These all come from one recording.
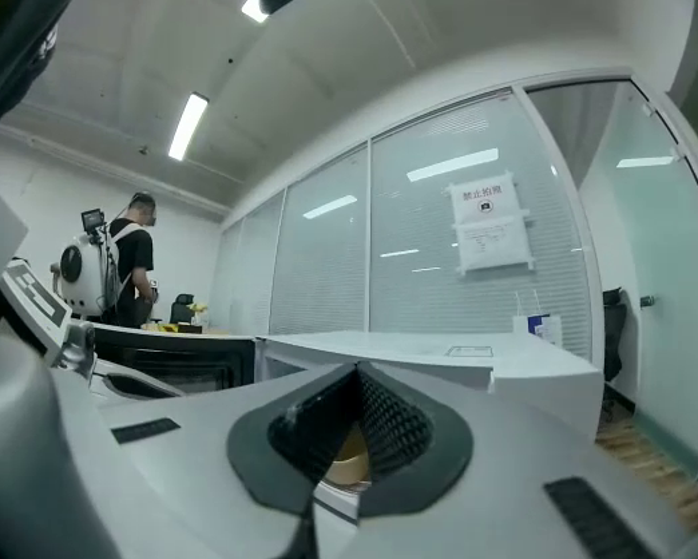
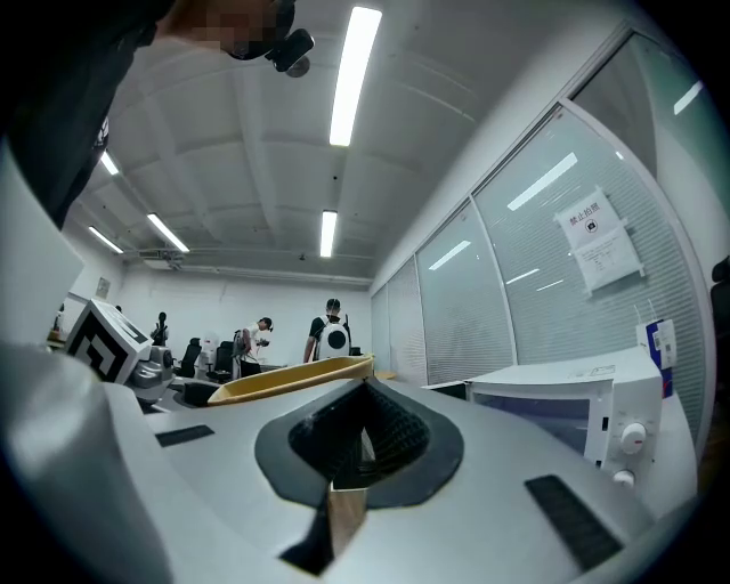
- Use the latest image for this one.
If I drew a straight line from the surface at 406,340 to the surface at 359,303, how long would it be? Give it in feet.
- They're about 6.5 ft apart.
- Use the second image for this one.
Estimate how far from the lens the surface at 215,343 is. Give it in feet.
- The camera is 9.6 ft from the surface at 215,343.
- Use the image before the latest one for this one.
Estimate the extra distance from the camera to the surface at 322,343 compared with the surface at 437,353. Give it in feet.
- by 0.3 ft
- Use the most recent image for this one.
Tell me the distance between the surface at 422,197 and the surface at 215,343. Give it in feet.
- About 15.5 ft, straight-line.
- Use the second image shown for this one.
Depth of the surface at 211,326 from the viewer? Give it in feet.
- The camera is 9.9 ft from the surface at 211,326.
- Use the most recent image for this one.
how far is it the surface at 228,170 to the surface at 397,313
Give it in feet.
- It comes to 11.8 ft.
